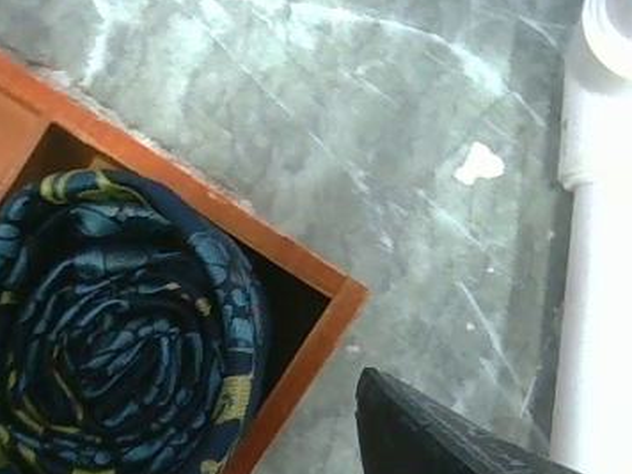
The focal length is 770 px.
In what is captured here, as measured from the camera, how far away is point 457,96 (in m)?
0.234

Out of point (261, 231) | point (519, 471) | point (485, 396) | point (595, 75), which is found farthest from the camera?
point (485, 396)

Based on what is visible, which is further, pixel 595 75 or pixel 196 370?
pixel 595 75

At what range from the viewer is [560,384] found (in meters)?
0.208

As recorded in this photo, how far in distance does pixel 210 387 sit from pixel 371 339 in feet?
0.273

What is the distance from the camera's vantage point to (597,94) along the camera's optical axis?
0.206m

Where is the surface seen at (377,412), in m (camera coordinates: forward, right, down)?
(0.139, 0.010, 0.031)

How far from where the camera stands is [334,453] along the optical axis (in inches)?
8.74

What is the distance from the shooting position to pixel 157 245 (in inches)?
6.26

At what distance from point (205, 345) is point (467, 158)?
0.361 ft

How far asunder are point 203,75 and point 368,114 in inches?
1.98

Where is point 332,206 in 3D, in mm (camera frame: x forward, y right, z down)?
(230, 4, -9)

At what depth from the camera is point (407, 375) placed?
225 mm

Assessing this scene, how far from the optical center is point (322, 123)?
0.233 meters

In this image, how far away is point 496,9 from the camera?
9.34 inches

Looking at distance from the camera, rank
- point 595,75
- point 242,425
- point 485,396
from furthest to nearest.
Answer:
point 485,396 → point 595,75 → point 242,425

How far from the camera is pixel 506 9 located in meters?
0.237

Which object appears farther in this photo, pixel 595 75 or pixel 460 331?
pixel 460 331

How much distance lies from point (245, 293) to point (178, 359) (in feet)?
0.067

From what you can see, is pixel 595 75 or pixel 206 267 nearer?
pixel 206 267

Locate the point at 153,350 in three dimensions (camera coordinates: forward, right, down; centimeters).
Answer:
(15.5, -3.4, 2.3)

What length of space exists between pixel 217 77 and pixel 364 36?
4.4cm

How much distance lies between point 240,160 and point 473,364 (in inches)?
3.49
